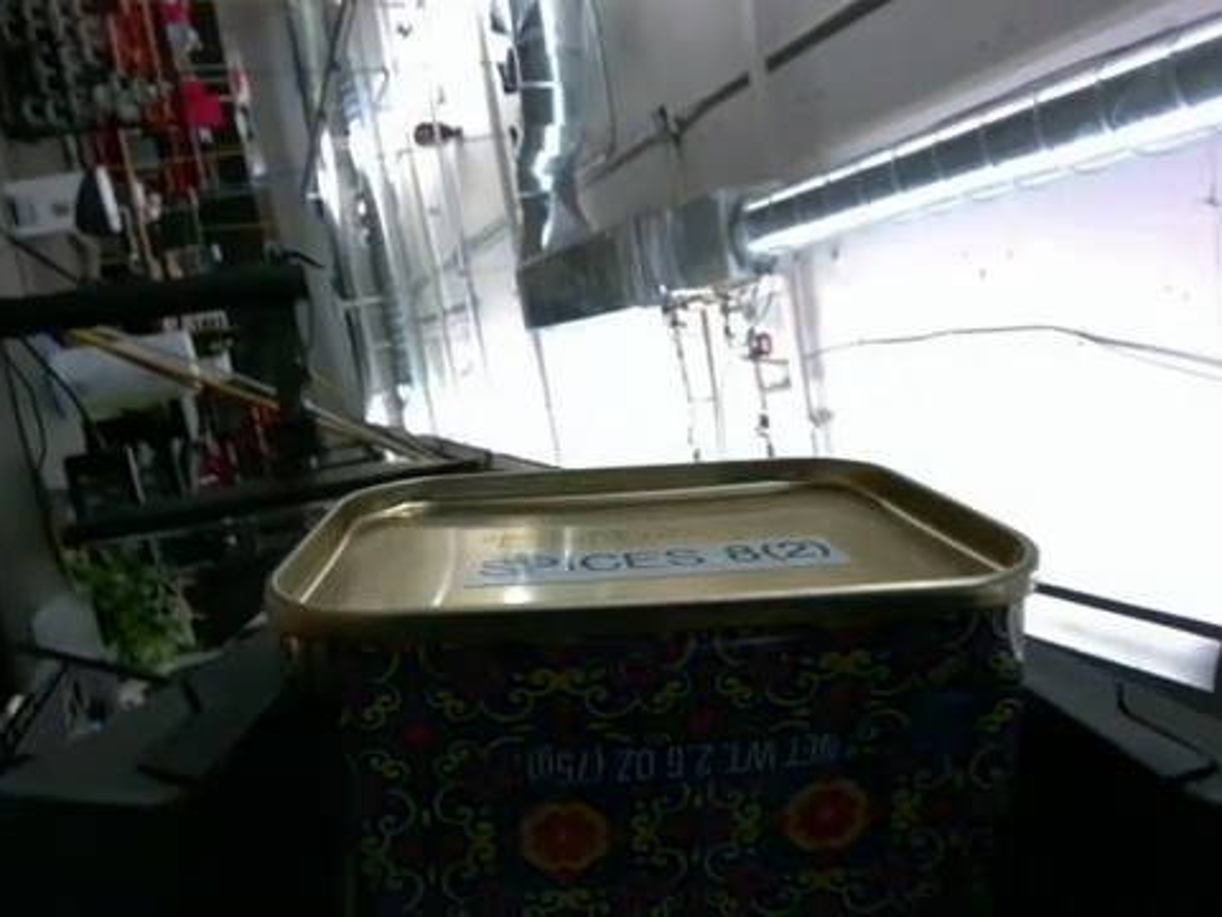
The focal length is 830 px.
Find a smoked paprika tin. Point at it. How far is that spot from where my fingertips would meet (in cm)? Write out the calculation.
Where the fingertips would meet: at (628, 610), depth: about 11.0 cm
Smoked paprika tin: at (665, 666), depth: about 6.7 cm
Ahead = object depth - fingertip depth = 6.7 - 11.0 = -4.3 cm
Right of the fingertips: about -0.1 cm
Down from the fingertips: about -0.3 cm
Total distance = sqrt(ahead^2 + right^2 + down^2) = sqrt((-4.3)^2 + (-0.1)^2 + (-0.3)^2) = 4.3 cm
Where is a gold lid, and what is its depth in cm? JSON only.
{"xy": [525, 556], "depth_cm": 8.3}
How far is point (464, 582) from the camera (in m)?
0.078
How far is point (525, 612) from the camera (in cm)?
6.6
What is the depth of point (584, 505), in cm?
10.0
